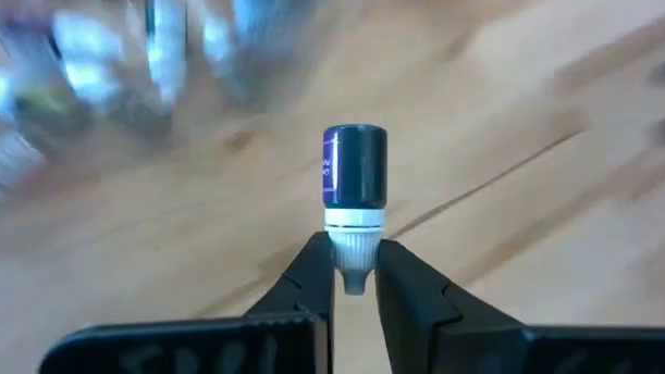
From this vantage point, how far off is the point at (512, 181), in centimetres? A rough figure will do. around 25 centimetres
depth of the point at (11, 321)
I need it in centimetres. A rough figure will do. around 18 centimetres
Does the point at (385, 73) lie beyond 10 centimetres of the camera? yes
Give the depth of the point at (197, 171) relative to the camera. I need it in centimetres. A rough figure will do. around 22 centimetres
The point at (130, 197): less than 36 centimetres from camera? yes
